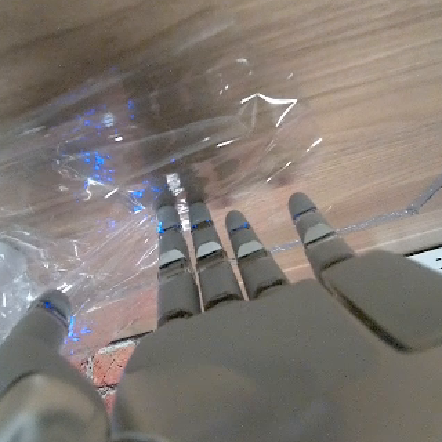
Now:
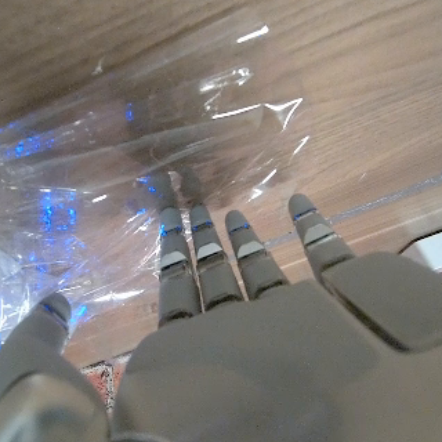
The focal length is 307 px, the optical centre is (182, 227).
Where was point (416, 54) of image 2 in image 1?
[370, 119]
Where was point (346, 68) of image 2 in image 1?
[306, 127]
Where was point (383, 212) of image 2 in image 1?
[352, 236]
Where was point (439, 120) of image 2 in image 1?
[398, 168]
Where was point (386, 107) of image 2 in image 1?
[346, 156]
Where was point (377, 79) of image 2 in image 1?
[336, 136]
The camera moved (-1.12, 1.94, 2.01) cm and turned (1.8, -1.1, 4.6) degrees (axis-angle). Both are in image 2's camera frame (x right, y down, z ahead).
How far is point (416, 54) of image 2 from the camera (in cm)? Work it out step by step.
Match in image 1: (370, 119)
Lens distortion: small, but non-square pixels can throw off triangulation
Depth by eye: about 14.9 cm
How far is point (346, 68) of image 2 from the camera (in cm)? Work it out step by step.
Match in image 1: (306, 127)
Lens distortion: small, but non-square pixels can throw off triangulation
Depth by eye: about 14.4 cm
